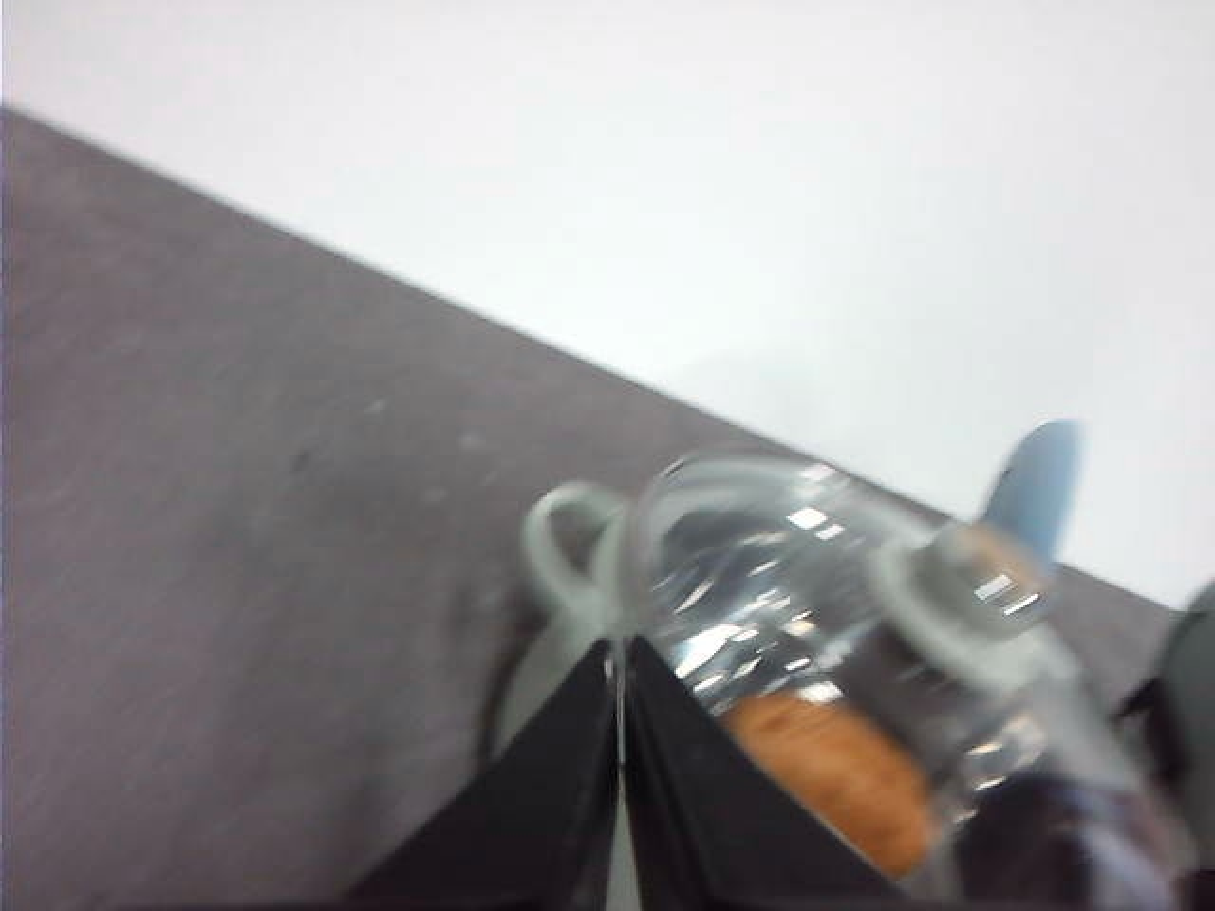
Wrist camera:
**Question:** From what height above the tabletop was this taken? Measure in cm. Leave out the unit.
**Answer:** 30.3

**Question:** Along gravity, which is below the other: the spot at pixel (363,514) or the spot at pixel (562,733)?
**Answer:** spot at pixel (363,514)

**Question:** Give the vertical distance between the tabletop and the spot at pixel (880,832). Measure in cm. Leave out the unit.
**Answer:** 8.3

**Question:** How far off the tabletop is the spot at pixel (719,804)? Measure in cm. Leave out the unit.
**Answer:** 25.4

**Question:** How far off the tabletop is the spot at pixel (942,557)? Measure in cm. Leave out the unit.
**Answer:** 18.7

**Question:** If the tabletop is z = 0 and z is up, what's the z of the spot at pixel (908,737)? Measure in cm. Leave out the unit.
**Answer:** 9.8

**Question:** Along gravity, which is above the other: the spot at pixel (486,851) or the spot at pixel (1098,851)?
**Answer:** spot at pixel (486,851)

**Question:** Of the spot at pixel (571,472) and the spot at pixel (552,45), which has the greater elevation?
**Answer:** spot at pixel (552,45)

